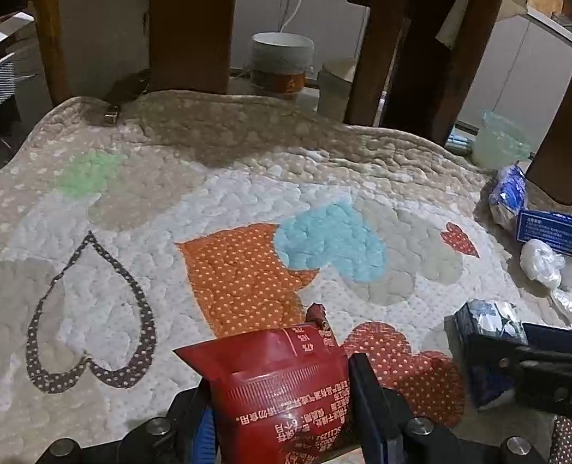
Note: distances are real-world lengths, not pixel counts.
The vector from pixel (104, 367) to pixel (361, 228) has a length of 0.219 metres.
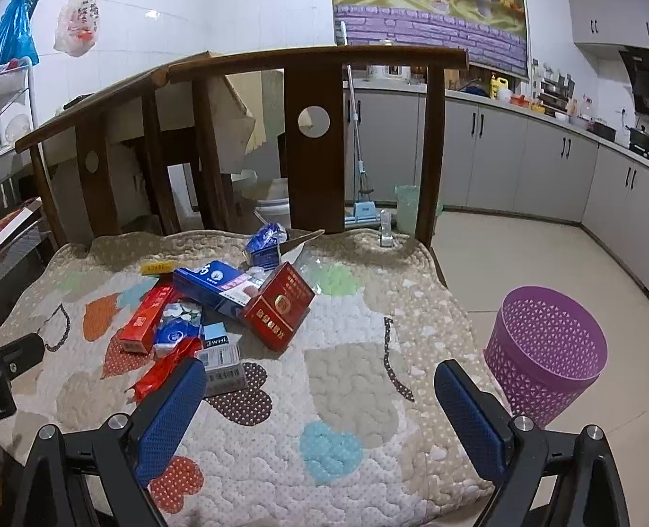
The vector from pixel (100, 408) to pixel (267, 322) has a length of 0.224 metres.
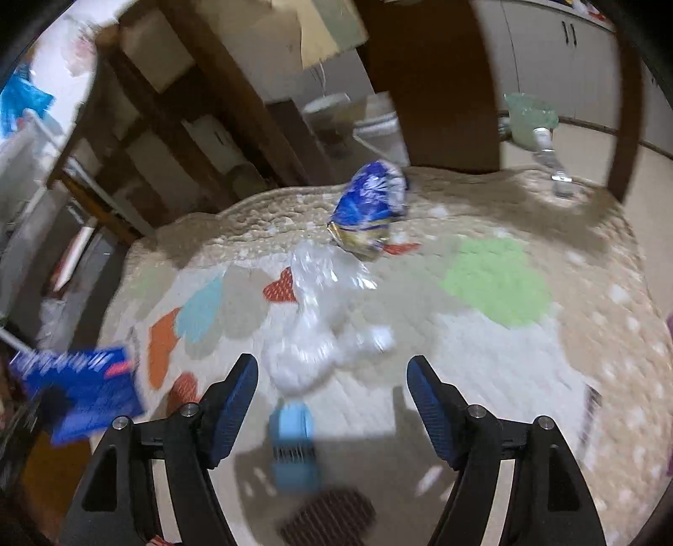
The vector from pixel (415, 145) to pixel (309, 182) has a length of 0.132 metres.
